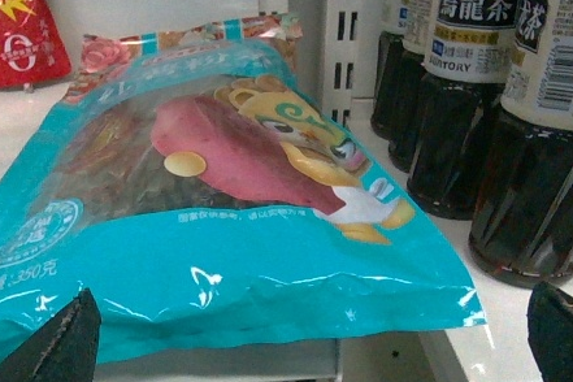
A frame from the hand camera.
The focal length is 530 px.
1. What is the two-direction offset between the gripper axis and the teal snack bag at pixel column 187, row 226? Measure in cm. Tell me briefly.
Shift 3.9cm to the left and 4.4cm down.
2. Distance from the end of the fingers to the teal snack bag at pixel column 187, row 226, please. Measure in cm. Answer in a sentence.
The distance separating the teal snack bag at pixel column 187, row 226 from the fingertips is 11.5cm.
